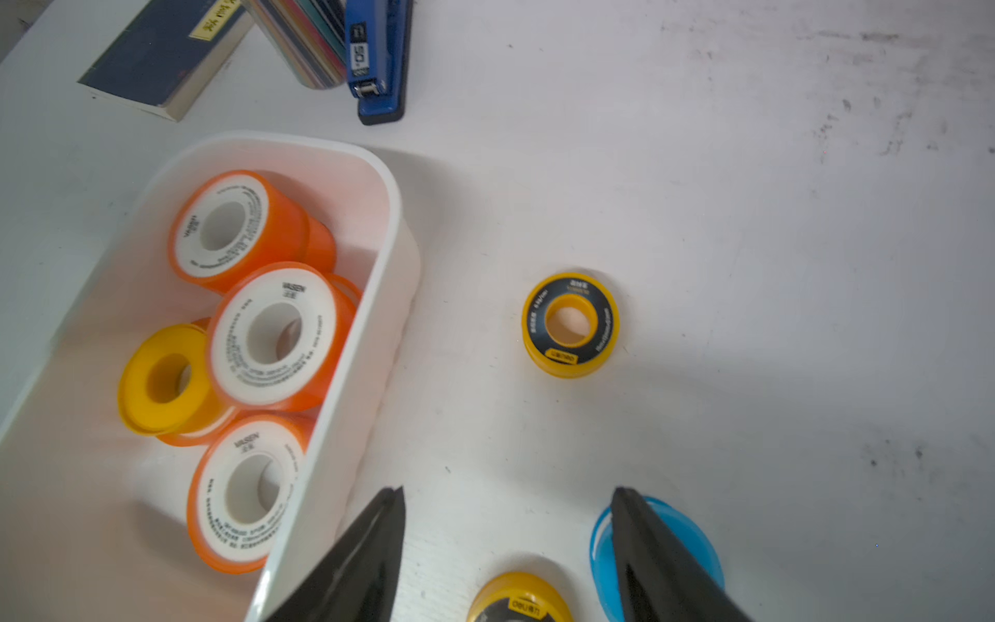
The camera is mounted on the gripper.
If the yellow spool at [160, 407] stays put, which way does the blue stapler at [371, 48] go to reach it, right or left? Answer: left
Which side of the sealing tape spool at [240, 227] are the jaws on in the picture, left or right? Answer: right
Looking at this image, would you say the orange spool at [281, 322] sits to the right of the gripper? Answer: no
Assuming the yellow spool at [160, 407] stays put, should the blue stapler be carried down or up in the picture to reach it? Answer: down
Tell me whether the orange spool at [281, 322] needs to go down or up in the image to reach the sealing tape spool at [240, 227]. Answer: up
